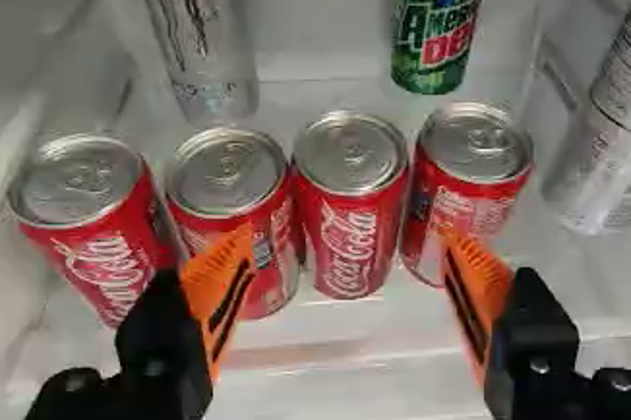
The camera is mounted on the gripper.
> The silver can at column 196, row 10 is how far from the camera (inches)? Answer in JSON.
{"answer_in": 11.6}
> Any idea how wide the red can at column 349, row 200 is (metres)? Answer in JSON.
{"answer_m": 0.051}
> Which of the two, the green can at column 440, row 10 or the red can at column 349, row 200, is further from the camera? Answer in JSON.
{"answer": "green can"}
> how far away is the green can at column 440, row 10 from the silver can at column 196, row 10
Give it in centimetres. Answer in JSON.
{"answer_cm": 17.1}
